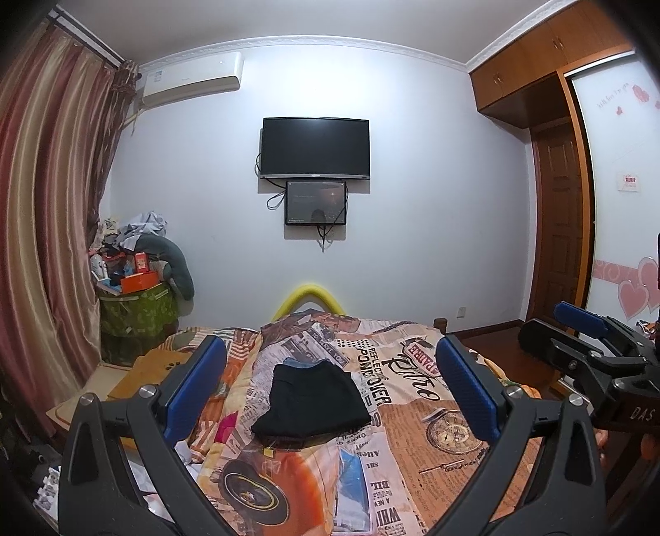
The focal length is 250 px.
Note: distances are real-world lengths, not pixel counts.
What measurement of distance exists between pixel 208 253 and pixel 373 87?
1731mm

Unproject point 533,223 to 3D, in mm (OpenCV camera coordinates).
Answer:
(1960, -406, 1847)

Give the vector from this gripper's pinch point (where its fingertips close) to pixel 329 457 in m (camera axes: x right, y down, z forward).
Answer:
(-0.003, 0.346, 0.266)

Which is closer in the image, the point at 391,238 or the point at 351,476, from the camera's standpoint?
the point at 351,476

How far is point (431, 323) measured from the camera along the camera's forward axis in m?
1.915

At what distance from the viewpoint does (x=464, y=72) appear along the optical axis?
1591mm

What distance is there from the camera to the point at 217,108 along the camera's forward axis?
1.452 meters

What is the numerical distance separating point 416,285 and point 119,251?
2203 millimetres

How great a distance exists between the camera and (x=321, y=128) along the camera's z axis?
4.982ft

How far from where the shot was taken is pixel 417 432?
440mm

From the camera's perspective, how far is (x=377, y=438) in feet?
1.378

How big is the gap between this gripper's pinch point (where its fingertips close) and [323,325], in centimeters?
84.7

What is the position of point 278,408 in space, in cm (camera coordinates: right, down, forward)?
(-11.9, 32.0, 49.5)

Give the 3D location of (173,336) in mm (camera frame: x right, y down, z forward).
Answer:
(-772, 345, 1030)

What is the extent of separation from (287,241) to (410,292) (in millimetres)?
975

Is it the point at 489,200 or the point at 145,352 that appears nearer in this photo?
the point at 145,352

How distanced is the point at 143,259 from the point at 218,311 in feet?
2.195

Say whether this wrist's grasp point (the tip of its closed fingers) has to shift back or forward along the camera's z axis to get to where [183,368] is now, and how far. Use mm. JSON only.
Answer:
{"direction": "back", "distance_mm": 40}

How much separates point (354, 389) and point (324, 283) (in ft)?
3.917

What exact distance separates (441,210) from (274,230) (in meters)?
1.232

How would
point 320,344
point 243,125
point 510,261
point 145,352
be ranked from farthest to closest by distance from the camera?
1. point 510,261
2. point 243,125
3. point 145,352
4. point 320,344

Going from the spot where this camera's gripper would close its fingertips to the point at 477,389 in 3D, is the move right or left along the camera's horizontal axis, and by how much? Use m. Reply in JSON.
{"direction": "right", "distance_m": 0.061}

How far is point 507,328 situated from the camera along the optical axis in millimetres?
2014

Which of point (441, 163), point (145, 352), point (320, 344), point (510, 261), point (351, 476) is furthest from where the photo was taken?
point (510, 261)

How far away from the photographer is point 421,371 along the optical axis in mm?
707

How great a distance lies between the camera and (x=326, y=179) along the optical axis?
1.587 meters

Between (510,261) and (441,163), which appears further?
(510,261)
